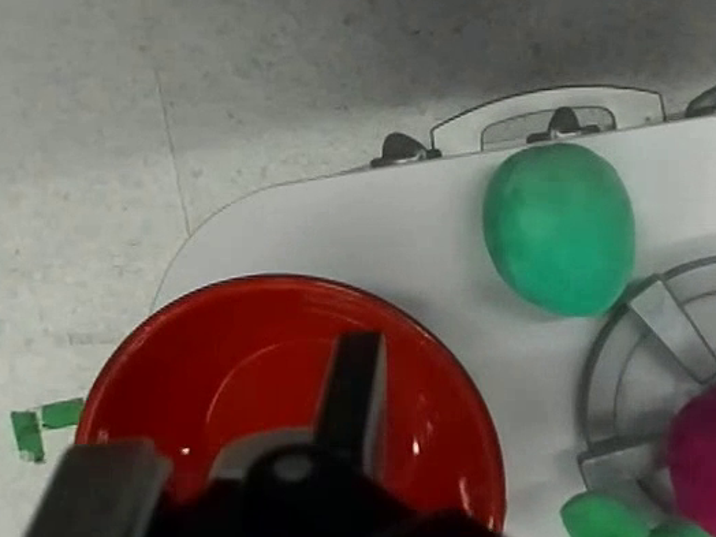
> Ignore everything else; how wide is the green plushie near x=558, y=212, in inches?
2.5
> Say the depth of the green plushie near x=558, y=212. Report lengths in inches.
16.3
